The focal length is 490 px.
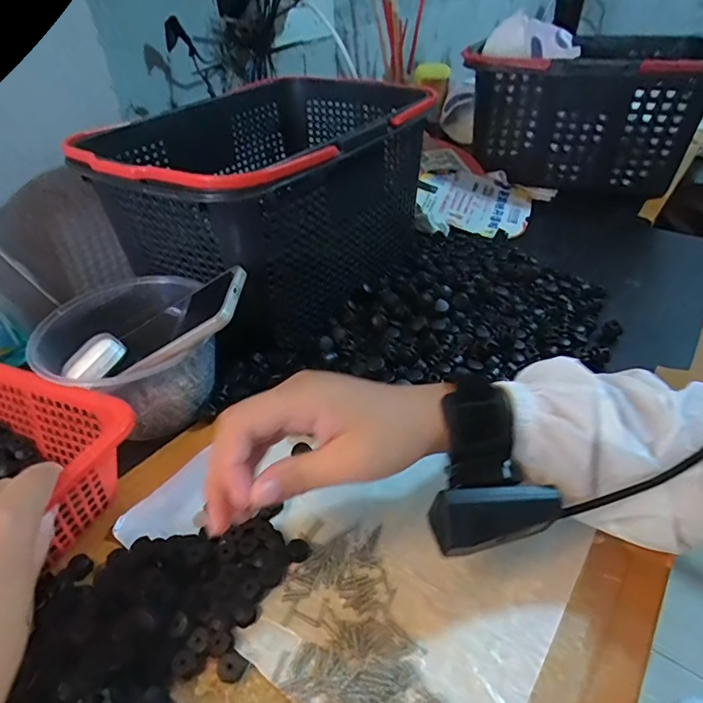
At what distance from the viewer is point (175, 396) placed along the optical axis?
39.3 cm

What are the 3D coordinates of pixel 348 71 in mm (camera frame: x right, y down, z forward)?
(-6, -513, 903)

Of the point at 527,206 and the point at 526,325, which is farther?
the point at 527,206

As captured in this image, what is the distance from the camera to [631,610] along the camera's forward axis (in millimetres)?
292

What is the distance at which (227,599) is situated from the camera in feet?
0.969

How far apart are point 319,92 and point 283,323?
13.28 inches

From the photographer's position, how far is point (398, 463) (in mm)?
256

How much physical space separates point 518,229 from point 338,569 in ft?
1.732

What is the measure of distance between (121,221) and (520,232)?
49.2 cm

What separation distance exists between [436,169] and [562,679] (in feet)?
2.199

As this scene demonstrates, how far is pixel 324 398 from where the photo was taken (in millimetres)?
249

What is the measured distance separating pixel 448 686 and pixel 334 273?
34.9 centimetres

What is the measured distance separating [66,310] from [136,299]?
55mm

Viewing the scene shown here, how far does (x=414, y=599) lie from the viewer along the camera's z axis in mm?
299

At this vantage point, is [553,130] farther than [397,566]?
Yes

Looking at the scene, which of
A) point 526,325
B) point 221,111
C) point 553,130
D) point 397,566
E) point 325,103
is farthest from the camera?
point 553,130

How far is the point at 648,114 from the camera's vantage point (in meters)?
0.687

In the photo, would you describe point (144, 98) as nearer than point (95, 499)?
No

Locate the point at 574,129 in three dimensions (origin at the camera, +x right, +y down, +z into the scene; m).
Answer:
(0.323, -0.322, 0.715)

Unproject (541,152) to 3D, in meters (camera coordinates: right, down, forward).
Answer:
(0.284, -0.297, 0.736)

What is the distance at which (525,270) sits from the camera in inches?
22.04

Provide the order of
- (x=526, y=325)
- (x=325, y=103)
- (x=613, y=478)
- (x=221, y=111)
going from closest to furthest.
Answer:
1. (x=613, y=478)
2. (x=526, y=325)
3. (x=221, y=111)
4. (x=325, y=103)

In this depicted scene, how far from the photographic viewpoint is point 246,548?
0.323 meters
